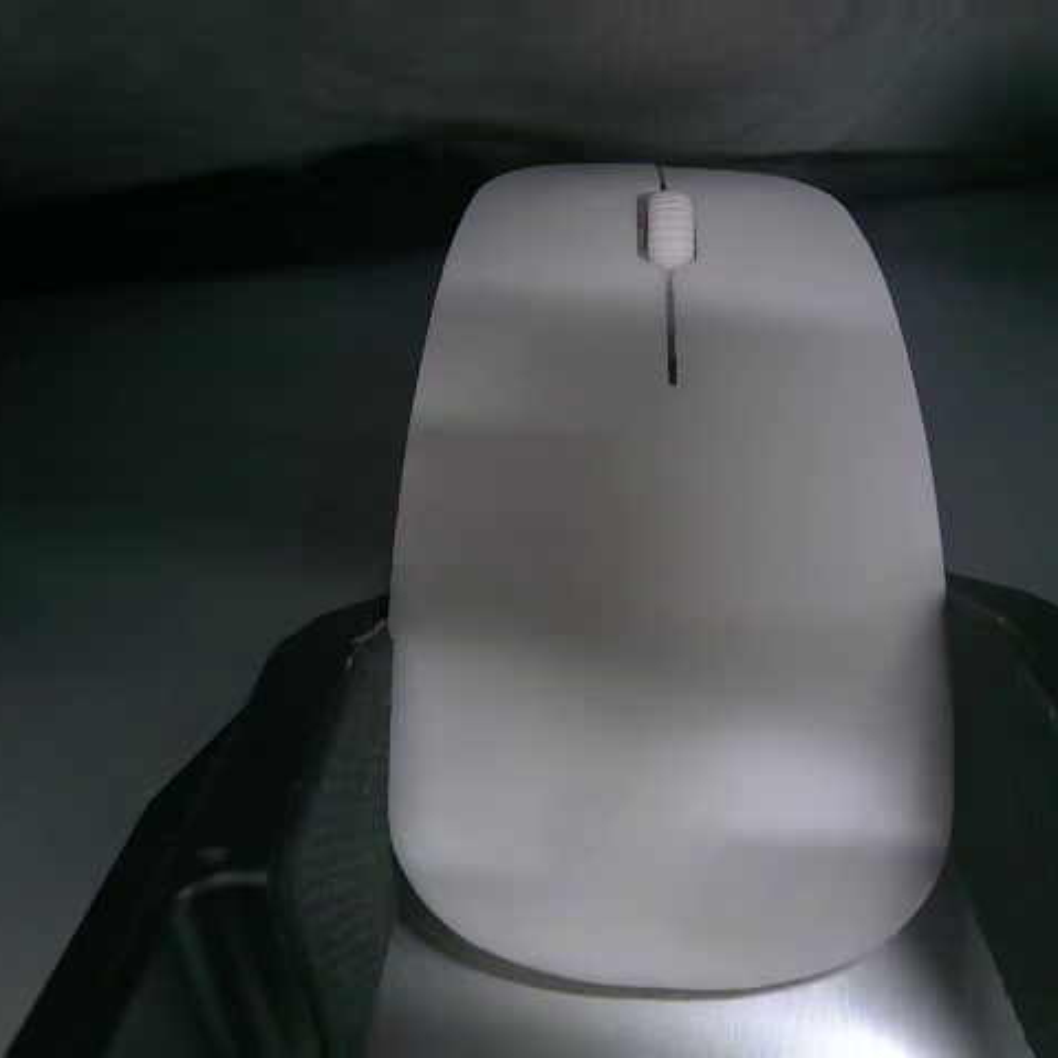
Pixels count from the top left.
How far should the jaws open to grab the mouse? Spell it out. five centimetres
